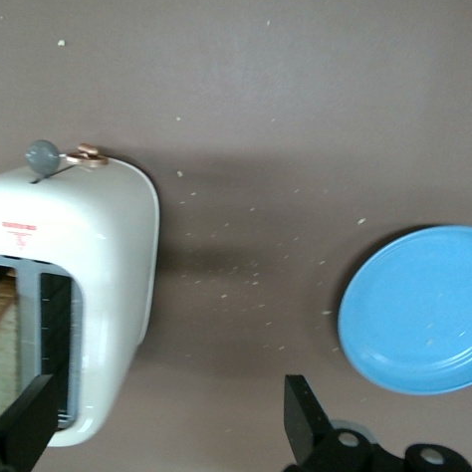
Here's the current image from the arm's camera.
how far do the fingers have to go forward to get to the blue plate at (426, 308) 255 millimetres
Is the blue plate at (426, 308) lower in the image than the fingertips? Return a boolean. false
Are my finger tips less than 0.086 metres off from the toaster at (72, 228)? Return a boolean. false
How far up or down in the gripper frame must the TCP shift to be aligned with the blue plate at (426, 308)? 38 millimetres down
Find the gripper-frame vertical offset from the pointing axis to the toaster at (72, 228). 60 millimetres up
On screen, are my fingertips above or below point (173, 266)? below
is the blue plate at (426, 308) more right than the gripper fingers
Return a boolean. true
